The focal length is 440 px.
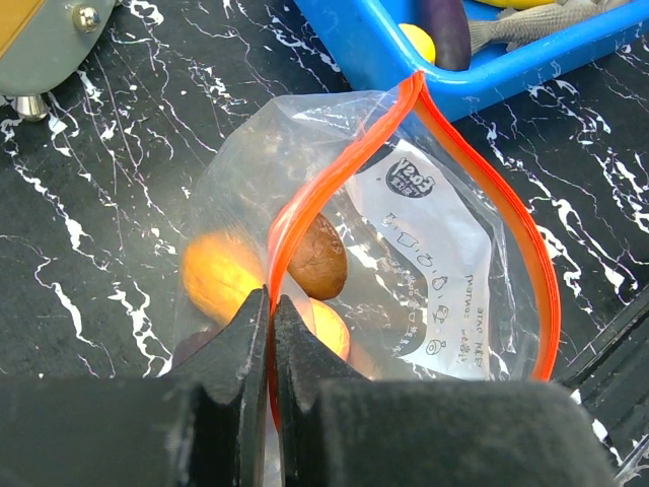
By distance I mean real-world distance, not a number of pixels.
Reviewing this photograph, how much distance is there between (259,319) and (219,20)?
16.95 inches

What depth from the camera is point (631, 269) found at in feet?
1.431

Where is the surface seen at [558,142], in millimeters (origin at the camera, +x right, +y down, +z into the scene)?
(236, -103, 472)

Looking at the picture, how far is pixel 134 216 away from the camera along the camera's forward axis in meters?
0.363

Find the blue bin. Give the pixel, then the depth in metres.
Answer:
(383, 61), 0.346 metres

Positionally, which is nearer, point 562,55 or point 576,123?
point 562,55

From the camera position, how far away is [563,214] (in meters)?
0.444

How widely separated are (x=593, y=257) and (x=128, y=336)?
0.420 meters

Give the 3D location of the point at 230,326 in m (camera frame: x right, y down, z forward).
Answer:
(-0.024, 0.021, 0.108)

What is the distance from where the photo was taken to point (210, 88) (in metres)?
0.420

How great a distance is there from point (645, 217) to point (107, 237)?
50.6 centimetres

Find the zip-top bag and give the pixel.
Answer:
[261, 184]

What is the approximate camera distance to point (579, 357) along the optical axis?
39.7cm

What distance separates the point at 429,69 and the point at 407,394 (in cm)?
31.3

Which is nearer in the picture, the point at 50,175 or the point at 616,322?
the point at 50,175

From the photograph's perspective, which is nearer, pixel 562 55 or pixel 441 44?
pixel 562 55

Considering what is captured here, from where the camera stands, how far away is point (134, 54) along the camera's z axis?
0.418m

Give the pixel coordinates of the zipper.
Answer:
(413, 91)

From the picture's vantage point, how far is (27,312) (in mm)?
321

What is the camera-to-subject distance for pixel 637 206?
0.462 metres
